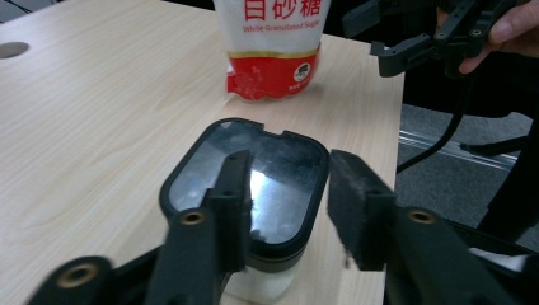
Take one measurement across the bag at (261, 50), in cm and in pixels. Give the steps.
Actual span ≈ 9.3 cm
Edges: (226, 50), (318, 50)
Span in pixels = 318 − 226 = 92 px
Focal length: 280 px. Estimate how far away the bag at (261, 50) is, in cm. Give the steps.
Depth = focal length × actual span / span in pixels = 280 × 9.3 / 92 = 28.3 cm
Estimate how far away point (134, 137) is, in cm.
27.4
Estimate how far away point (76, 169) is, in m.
0.245
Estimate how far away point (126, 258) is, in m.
0.195
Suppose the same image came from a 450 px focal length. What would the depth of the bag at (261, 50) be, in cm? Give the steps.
Depth = focal length × actual span / span in pixels = 450 × 9.3 / 92 = 45.5 cm
